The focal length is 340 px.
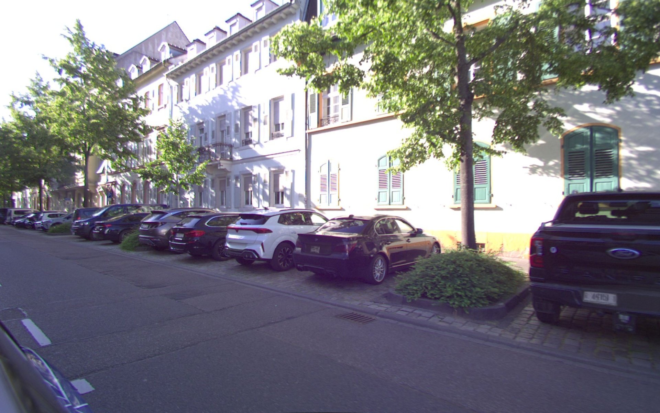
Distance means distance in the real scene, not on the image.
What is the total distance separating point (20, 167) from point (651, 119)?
151 ft

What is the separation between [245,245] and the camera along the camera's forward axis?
335 inches

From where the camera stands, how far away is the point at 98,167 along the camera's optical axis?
122 ft

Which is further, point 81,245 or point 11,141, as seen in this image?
point 11,141

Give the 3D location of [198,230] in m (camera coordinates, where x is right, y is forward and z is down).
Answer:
(-3.73, 10.09, 0.71)

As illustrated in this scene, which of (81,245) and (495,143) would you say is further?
(81,245)

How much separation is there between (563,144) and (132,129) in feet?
83.5

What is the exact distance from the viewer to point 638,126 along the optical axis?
28.9ft

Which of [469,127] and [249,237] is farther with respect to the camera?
[249,237]

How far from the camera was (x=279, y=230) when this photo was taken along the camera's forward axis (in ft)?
28.4

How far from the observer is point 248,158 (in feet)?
63.9

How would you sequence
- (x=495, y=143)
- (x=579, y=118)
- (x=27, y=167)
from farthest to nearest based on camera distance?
(x=27, y=167), (x=579, y=118), (x=495, y=143)

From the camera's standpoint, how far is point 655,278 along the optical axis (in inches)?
133

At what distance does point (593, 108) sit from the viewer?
942cm

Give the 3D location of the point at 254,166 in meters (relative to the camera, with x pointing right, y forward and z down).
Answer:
(-3.92, 19.22, -2.13)

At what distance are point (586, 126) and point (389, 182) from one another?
20.8ft

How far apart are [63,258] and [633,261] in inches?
553

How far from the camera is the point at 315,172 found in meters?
16.2

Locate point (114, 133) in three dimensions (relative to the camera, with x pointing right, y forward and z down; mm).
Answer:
(-14590, 23764, -4824)

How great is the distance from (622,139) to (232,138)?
58.6ft

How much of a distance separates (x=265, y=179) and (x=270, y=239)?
1046cm

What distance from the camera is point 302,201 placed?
656 inches

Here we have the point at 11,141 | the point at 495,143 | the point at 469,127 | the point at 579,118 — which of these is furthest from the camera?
the point at 11,141
